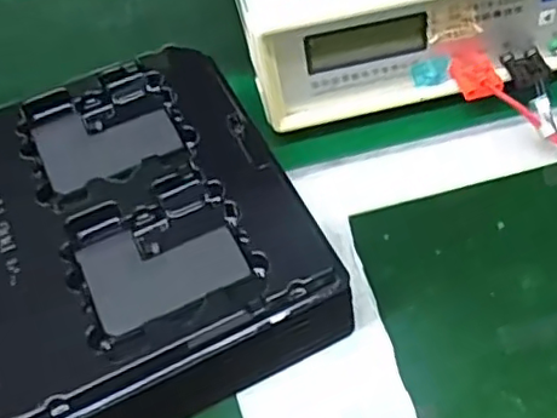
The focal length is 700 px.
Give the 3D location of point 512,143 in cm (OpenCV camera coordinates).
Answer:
(16.2, -4.5, 46.6)

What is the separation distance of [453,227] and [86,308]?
0.730 feet

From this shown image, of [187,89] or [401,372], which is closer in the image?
[401,372]

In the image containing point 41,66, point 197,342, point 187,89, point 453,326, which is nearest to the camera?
point 197,342

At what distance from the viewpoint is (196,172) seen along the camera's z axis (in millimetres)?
409

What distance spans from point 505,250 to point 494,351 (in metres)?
0.071

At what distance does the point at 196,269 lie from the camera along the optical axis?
0.376 meters

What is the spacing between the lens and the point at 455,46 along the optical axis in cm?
46.2

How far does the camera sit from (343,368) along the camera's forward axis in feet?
1.281

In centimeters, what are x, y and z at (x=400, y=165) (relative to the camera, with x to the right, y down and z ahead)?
(8.4, -3.0, 47.4)

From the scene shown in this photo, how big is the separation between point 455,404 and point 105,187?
227 mm

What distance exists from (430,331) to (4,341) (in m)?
0.221

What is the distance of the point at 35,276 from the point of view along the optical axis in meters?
0.376

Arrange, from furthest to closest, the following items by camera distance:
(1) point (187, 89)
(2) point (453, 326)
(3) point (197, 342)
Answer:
(1) point (187, 89)
(2) point (453, 326)
(3) point (197, 342)

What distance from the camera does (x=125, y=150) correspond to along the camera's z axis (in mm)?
428

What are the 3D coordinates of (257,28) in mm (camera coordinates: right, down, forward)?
(-12, -110, 431)

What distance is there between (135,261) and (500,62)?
28.4 cm

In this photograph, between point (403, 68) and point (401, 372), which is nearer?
point (401, 372)

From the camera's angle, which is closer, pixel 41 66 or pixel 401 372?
pixel 401 372

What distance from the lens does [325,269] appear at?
1.170ft

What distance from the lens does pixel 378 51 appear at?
1.504ft

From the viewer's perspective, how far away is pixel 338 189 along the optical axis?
46.1 cm

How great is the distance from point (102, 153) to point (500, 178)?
252 millimetres
